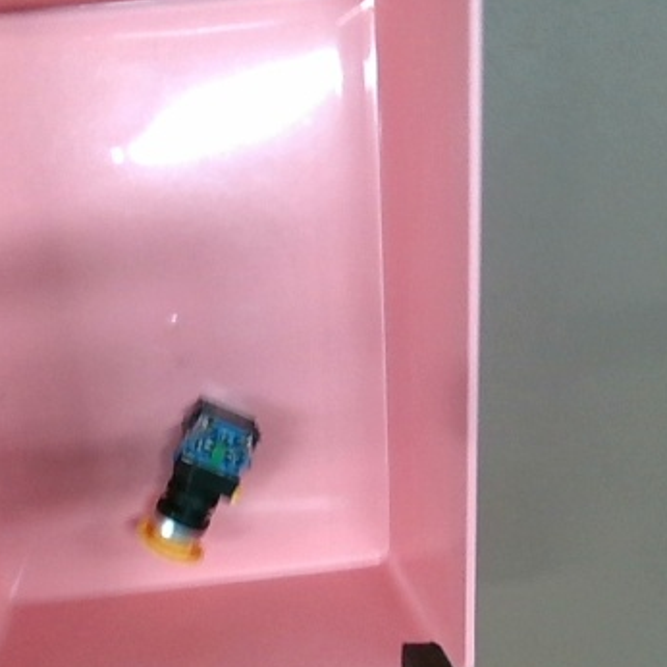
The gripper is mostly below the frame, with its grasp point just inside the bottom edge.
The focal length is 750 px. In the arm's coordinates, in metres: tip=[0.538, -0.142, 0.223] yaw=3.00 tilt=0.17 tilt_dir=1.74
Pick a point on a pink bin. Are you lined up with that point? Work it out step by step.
Pink bin: pixel (126, 170)
Where the gripper would land: (182, 383)
Gap right in the image ≈ -0.023 m
Gap up in the image ≈ 0.105 m
Image right, in the arm's axes = (cos(yaw), sin(yaw)) = (cos(3.00), sin(3.00)) = (-0.990, 0.141)
Image up, in the arm's axes = (-sin(yaw), cos(yaw)) = (-0.141, -0.990)
Move = gap right × image right + gap up × image up = -0.023 × (-0.990, 0.141) + 0.105 × (-0.141, -0.990) = (0.008, -0.107) m
New position = tip + move = (0.538, -0.142) + (0.008, -0.107) = (0.546, -0.249) m
Distance to move = √(0.008² + (-0.107)²) = 0.107 m
Lined up (within 0.02 m)? 0.107 ≥ 0.02, so no
